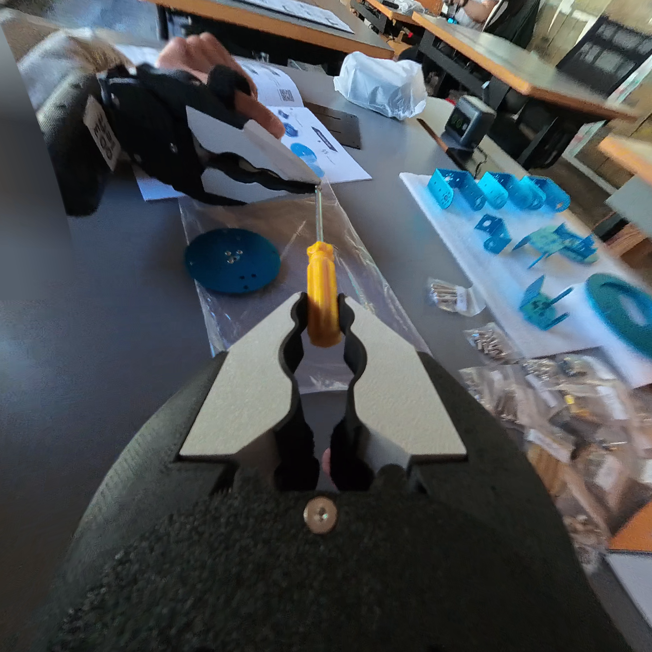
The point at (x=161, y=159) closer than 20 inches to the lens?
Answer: yes
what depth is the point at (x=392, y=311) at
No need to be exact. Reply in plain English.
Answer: The point at (x=392, y=311) lies at roughly 26 centimeters from the camera.
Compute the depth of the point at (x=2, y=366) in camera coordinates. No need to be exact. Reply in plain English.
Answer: The range from the camera to the point at (x=2, y=366) is 16 centimeters.
